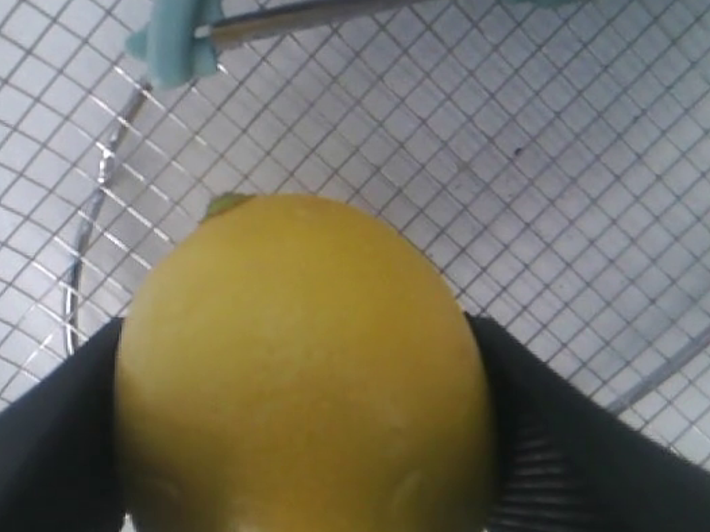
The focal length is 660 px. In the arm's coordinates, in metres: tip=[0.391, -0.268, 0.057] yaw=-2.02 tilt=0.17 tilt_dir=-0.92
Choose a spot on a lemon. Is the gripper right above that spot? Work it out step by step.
Lemon: pixel (301, 366)
Where the gripper would land: (302, 364)
Offset right in the picture ≈ -0.003 m
Offset up in the picture ≈ 0.017 m
Picture right, in the arm's axes = (cos(yaw), sin(yaw)) = (cos(-2.02), sin(-2.02)) = (-0.434, -0.901)
Picture up, in the arm's axes = (-sin(yaw), cos(yaw)) = (0.901, -0.434)
Move = offset right × picture right + offset up × picture up = -0.003 × (-0.434, -0.901) + 0.017 × (0.901, -0.434) = (0.017, -0.005) m
Target = tip + move = (0.391, -0.268) + (0.017, -0.005) = (0.408, -0.273) m
Distance to move = √(0.017² + (-0.005)²) = 0.018 m
Lined up (within 0.02 m)? 0.018 < 0.02, so yes
